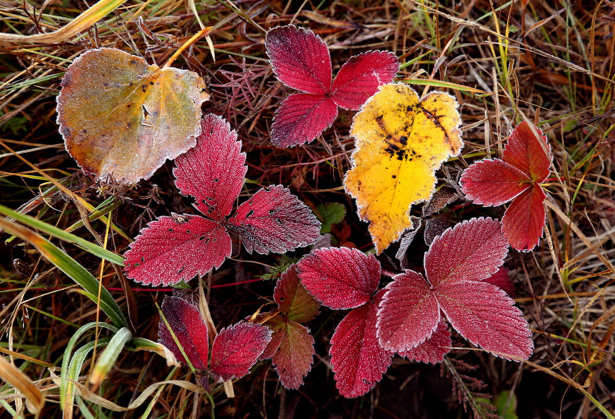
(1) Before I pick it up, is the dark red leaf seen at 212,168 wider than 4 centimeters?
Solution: no
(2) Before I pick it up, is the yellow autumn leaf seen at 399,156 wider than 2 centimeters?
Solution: yes
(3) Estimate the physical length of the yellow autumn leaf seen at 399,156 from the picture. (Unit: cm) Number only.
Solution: 6.2
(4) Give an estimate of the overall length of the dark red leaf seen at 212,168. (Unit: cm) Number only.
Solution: 3.8
